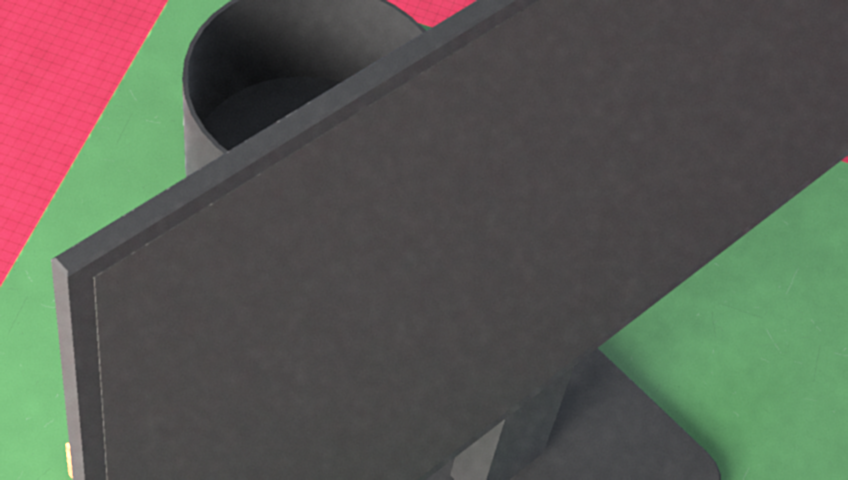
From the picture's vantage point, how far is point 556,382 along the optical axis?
0.992m

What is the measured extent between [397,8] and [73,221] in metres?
0.254

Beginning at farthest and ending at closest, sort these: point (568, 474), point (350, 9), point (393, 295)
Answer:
point (350, 9)
point (568, 474)
point (393, 295)

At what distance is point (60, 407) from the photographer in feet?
3.510

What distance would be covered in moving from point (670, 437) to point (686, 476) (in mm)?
28

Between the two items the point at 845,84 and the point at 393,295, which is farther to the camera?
the point at 845,84

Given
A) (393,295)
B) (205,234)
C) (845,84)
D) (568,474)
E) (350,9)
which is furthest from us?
(350,9)

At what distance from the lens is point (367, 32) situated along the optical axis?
119.2cm

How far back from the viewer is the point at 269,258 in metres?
0.598

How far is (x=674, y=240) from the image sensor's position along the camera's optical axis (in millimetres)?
928

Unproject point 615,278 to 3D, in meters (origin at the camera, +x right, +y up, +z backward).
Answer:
(0.098, -0.020, -0.899)

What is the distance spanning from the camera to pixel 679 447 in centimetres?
109.3

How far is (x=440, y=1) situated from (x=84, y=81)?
49.4 cm

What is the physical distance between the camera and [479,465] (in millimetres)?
1025

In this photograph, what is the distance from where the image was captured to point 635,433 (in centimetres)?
109.5

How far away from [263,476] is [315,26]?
0.521m

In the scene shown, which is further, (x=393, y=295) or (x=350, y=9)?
(x=350, y=9)

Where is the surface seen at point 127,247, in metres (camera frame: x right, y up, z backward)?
(-0.088, -0.002, -0.526)

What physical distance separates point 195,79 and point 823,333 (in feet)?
1.465

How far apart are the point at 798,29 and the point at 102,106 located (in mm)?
1509

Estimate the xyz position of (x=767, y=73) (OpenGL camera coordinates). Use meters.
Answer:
(0.165, 0.080, -0.845)

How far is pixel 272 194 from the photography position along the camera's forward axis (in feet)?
1.862
